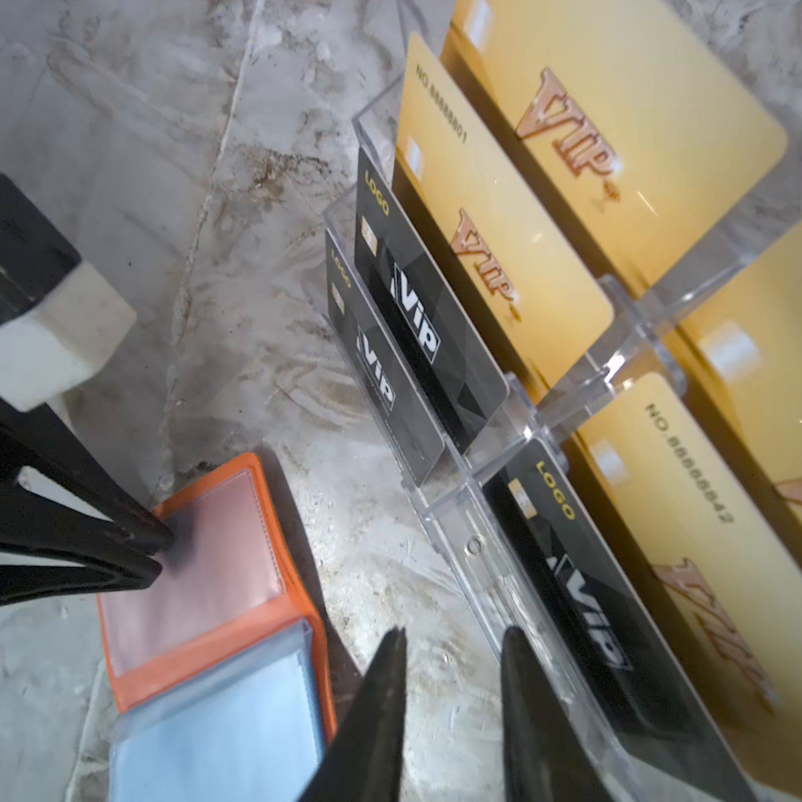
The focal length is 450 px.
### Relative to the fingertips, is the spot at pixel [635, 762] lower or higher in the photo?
lower

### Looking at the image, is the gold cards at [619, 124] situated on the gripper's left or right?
right

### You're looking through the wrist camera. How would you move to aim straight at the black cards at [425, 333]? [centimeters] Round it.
1 to the left / 4 up

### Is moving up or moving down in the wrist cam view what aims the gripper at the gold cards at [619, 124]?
up

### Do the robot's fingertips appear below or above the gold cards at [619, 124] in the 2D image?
below

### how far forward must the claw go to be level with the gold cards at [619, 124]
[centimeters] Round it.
4

